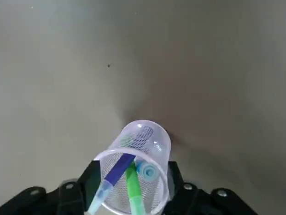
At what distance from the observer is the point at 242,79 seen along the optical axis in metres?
0.225

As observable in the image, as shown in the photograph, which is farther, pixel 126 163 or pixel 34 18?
pixel 34 18

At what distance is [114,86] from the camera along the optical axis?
0.263 meters

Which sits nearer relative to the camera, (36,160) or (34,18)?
(34,18)

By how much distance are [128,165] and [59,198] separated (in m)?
0.135

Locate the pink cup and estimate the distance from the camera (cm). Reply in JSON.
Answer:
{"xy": [158, 141], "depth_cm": 22.0}

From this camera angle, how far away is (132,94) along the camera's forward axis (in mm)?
261

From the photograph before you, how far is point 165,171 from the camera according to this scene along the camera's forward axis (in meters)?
0.182

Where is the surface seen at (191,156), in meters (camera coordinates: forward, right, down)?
(0.269, 0.073, 0.074)

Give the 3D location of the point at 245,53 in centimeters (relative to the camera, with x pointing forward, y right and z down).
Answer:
(21.6, 12.5, -6.6)

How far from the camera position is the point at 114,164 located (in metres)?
0.223

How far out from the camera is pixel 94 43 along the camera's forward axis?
0.251 metres

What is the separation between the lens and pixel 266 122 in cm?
23.3

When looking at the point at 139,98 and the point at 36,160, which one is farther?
the point at 36,160

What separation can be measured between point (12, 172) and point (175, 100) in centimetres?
36.0

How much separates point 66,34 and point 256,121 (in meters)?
0.289

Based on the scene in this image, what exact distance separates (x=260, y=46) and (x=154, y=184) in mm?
205

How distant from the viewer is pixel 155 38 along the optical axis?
0.233 m
